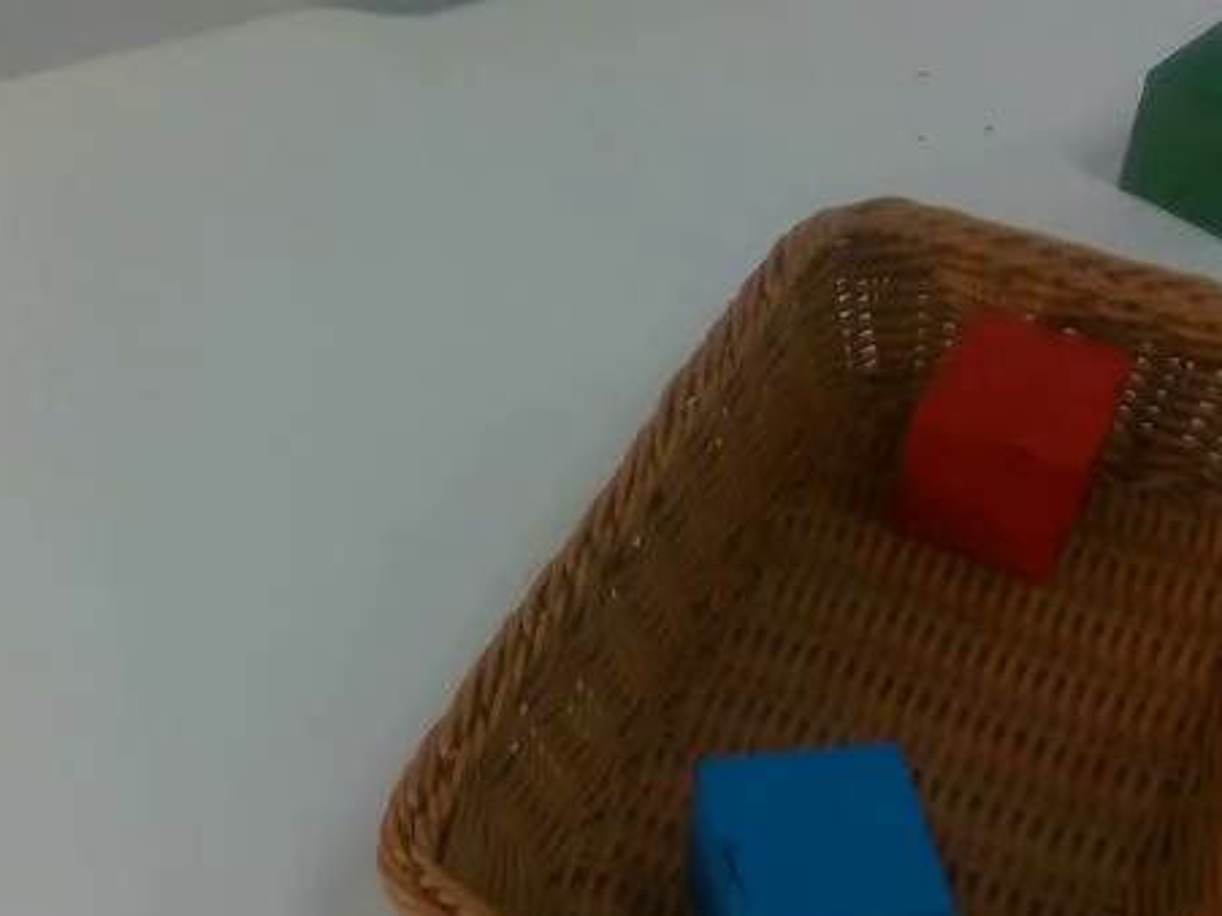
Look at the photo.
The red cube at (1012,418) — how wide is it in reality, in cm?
approximately 4.9 cm
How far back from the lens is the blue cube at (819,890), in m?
approximately 0.377 m
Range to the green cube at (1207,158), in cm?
approximately 59.1 cm
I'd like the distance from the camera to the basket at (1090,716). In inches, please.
approximately 18.3 in
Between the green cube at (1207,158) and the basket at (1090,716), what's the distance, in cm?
approximately 24.5 cm
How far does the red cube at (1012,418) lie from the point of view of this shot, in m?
approximately 0.465 m
